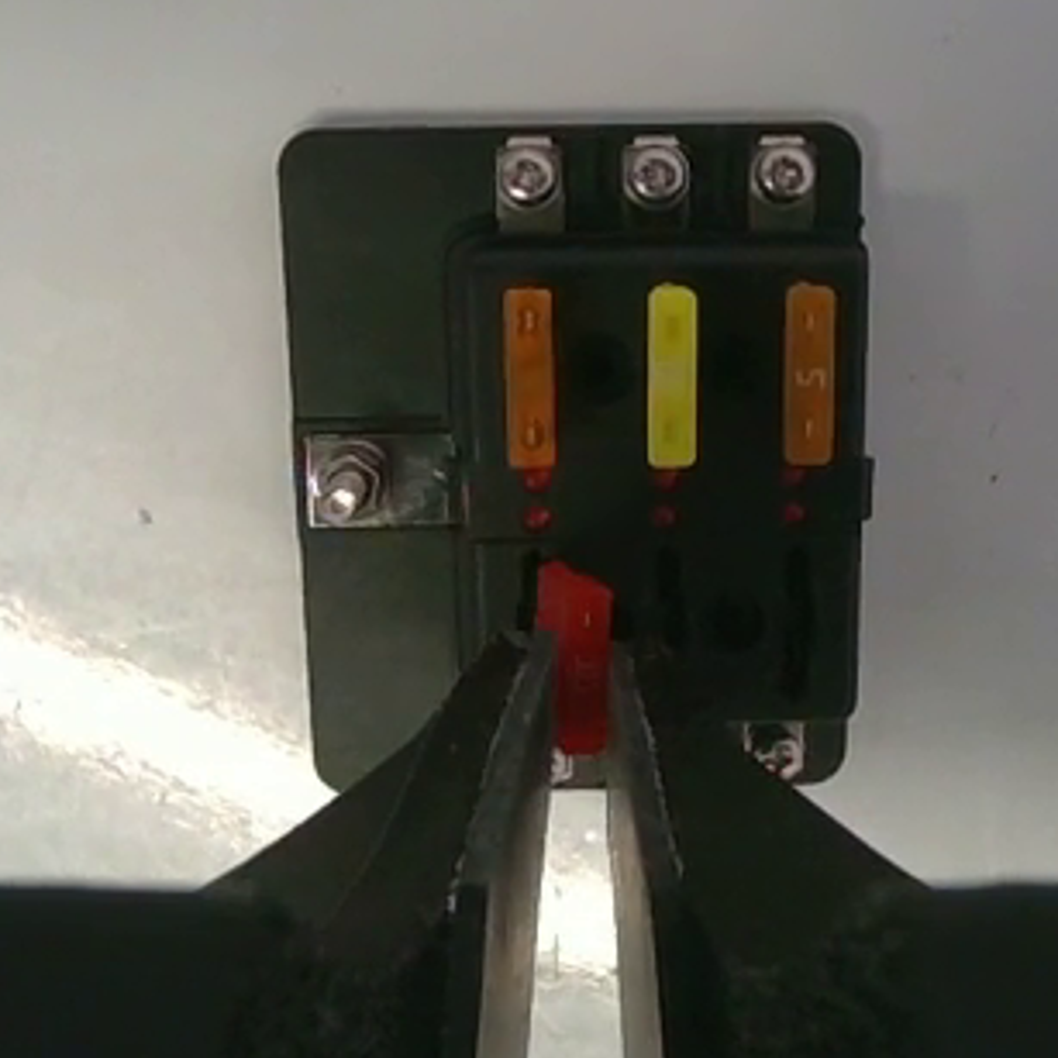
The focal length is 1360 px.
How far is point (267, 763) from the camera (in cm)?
18.5
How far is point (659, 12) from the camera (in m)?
0.164
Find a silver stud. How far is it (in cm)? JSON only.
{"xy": [349, 484], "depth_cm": 16.7}
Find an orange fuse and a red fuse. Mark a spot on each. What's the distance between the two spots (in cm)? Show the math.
Orange fuse: pixel (529, 377), depth ≈ 14.9 cm
Red fuse: pixel (580, 659), depth ≈ 13.9 cm
Gap across the image ≈ 3.0 cm
Depth gap = 14.9 - 13.9 = 1.0 cm
Distance = sqrt(gap across the image^2 + depth gap^2) = sqrt(3.0^2 + 1.0^2) = 3.2 cm
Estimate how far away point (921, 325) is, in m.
0.172
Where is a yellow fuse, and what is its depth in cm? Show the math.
Pixel: (677, 377)
Opposite edges: (672, 284), (672, 470)
Size in the image = 470 - 284 = 186 px
True size ≈ 2.0 cm
Depth = focal length * true size / size in the image = 1360 * 2.0 / 186 = 14.6 cm
